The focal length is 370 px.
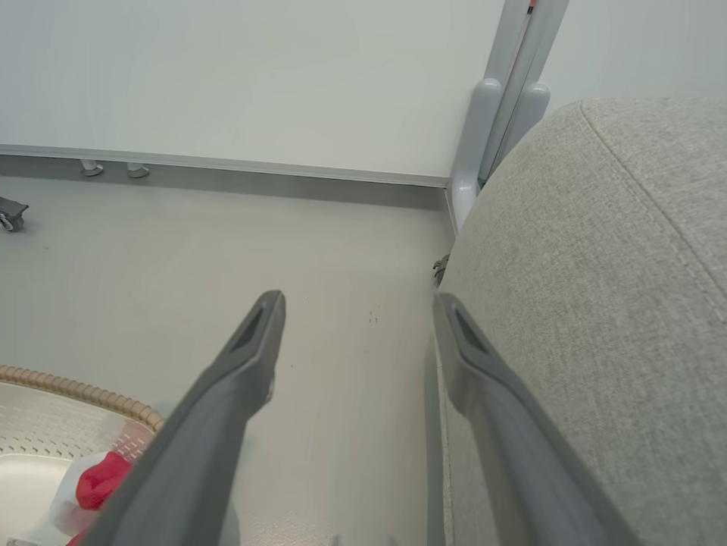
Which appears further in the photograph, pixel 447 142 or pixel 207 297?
pixel 447 142

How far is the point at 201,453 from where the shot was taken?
0.06 meters

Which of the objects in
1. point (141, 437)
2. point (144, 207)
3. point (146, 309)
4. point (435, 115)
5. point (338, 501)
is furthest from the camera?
point (144, 207)

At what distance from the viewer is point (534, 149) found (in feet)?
0.81

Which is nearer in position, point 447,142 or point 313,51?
point 313,51

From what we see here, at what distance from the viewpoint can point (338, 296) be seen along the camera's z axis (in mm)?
520

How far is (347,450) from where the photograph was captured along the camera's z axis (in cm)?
38.2

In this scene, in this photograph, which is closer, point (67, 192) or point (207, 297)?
point (207, 297)

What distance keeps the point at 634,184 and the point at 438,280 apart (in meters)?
0.38

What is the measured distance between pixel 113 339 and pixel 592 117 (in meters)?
0.53

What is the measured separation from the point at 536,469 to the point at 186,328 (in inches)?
18.87

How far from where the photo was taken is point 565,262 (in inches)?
7.02

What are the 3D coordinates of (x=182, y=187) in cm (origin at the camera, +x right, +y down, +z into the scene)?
(-33.5, -15.8, 66.9)

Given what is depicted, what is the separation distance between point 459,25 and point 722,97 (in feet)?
1.13

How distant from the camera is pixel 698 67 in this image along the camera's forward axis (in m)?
0.48

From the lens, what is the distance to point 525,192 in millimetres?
231

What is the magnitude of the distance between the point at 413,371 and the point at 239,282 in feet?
0.88

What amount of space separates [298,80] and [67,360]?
1.542 ft

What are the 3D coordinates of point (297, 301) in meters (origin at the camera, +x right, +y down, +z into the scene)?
(-0.091, 0.040, 0.509)

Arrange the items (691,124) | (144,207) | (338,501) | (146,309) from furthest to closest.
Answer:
(144,207) → (146,309) → (338,501) → (691,124)

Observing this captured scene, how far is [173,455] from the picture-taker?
59 millimetres

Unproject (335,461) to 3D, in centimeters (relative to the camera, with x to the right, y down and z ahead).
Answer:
(-2.9, 19.0, 37.3)

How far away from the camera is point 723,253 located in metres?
0.13
